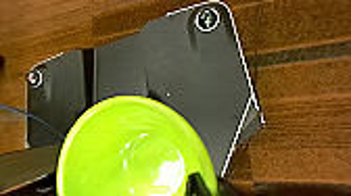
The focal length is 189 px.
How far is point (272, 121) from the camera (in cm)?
63.2
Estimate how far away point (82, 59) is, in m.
0.552
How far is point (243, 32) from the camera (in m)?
0.665
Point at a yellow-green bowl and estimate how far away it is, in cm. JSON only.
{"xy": [130, 150], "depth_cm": 16.9}
